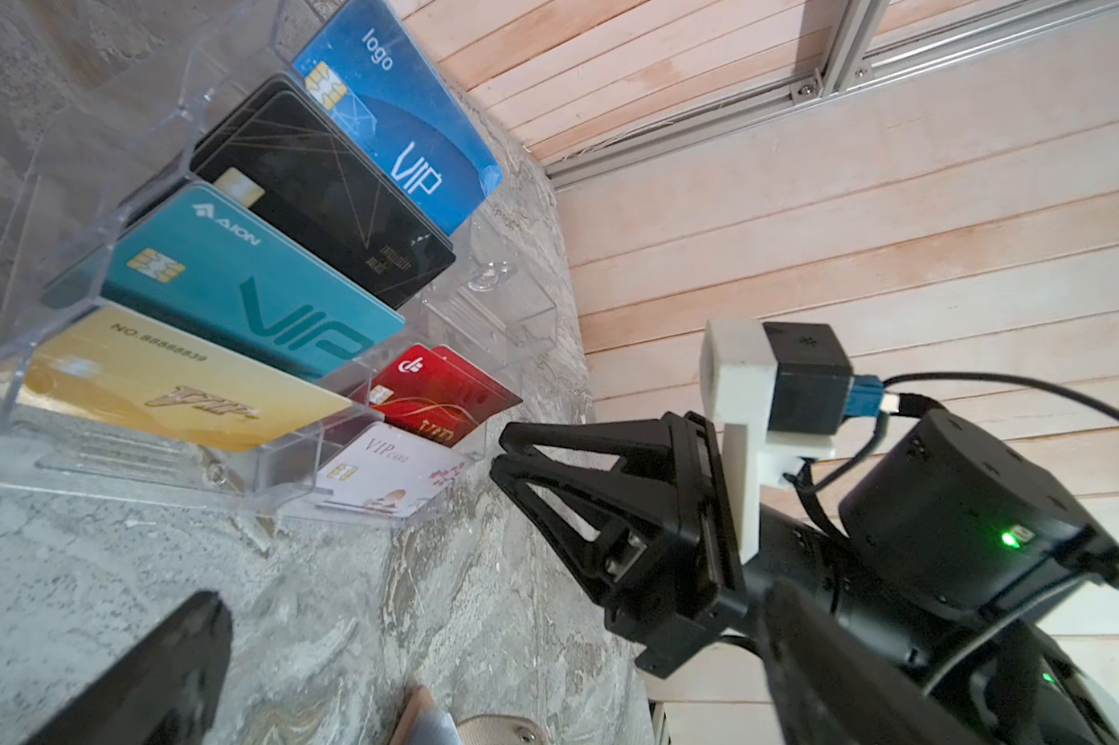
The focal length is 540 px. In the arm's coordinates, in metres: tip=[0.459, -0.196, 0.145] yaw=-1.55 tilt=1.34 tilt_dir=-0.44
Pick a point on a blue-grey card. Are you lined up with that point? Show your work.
Blue-grey card: pixel (369, 77)
Spot straight below the gripper: (46, 650)
Gap right in the image ≈ -0.025 m, ignoring height (the point only appears right of the landing spot because of the viewpoint)
Gap up in the image ≈ 0.128 m
Image right, in the arm's axes = (cos(yaw), sin(yaw)) = (cos(-1.55), sin(-1.55)) = (0.021, -1.000)
Image up, in the arm's axes = (-sin(yaw), cos(yaw)) = (1.000, 0.021)
Move = gap right * image right + gap up * image up = -0.025 * (0.021, -1.000) + 0.128 * (1.000, 0.021) = (0.127, 0.028) m
Target = tip + move = (0.459, -0.196) + (0.127, 0.028) = (0.586, -0.168) m
Length of the move = sqrt(0.127^2 + 0.028^2) = 0.130 m
Lined up (within 0.02 m)? 0.130 >= 0.02, so no
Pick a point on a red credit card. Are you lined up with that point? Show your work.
Red credit card: pixel (428, 395)
Spot straight below the gripper: (46, 650)
Gap right in the image ≈ 0.079 m
Gap up in the image ≈ 0.087 m
Image right, in the arm's axes = (cos(yaw), sin(yaw)) = (cos(-1.55), sin(-1.55)) = (0.021, -1.000)
Image up, in the arm's axes = (-sin(yaw), cos(yaw)) = (1.000, 0.021)
Move = gap right * image right + gap up * image up = 0.079 * (0.021, -1.000) + 0.087 * (1.000, 0.021) = (0.089, -0.077) m
Target = tip + move = (0.459, -0.196) + (0.089, -0.077) = (0.548, -0.273) m
Length of the move = sqrt(0.089^2 + (-0.077)^2) = 0.118 m
Lined up (within 0.02 m)? 0.118 >= 0.02, so no
